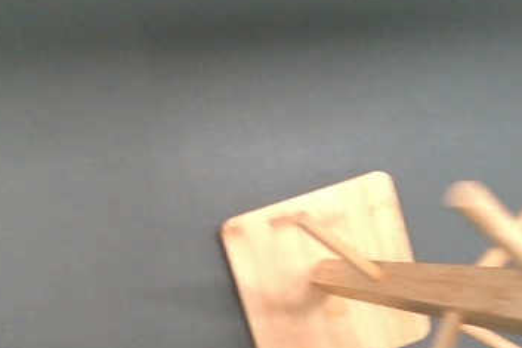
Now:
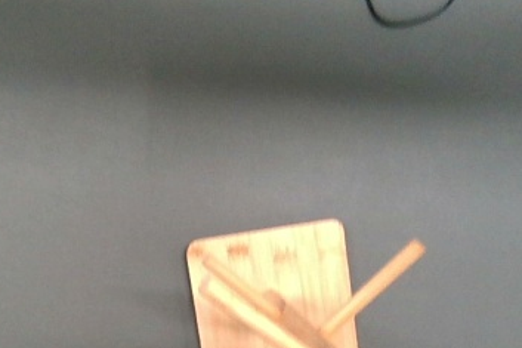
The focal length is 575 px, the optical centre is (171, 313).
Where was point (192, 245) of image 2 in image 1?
[227, 223]
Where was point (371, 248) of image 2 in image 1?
[421, 195]
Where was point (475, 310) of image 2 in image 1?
out of view
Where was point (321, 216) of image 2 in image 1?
[363, 170]
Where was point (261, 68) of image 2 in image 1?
[269, 13]
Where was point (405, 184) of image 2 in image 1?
[444, 121]
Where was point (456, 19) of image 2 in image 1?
out of view
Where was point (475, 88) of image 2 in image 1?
[497, 7]
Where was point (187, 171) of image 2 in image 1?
[205, 140]
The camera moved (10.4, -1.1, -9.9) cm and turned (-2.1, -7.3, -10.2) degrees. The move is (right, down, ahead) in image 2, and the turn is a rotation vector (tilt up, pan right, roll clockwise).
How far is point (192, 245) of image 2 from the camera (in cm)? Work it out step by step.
Same point in image 1: (227, 223)
Lens distortion: small
With the camera's turn undone = (227, 223) rotated by (2.1, 7.3, 10.2) degrees = (320, 217)
Shift in x = 320 − 192 = 128 px
Pixels from centre = 320 − 171 = 149 px
Depth = (focal length × move right − pixels from centre × move ahead) ÷ shift = (575 × 10.4 − 149 × (-9.9)) ÷ 128 = (5980 − (-1475.1)) ÷ 128 = 7455.1 ÷ 128 = 58.2 cm
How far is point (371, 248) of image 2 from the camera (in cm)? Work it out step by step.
Same point in image 1: (421, 195)
Lens distortion: small
With the camera's turn undone = (421, 195) rotated by (2.1, 7.3, 10.2) degrees = (536, 221)
Shift in x = 536 − 371 = 165 px
Pixels from centre = 536 − 171 = 365 px
Depth = (focal length × move right − pixels from centre × move ahead) ÷ shift = (575 × 10.4 − 365 × (-9.9)) ÷ 165 = (5980 − (-3613.5)) ÷ 165 = 9593.5 ÷ 165 = 58.1 cm
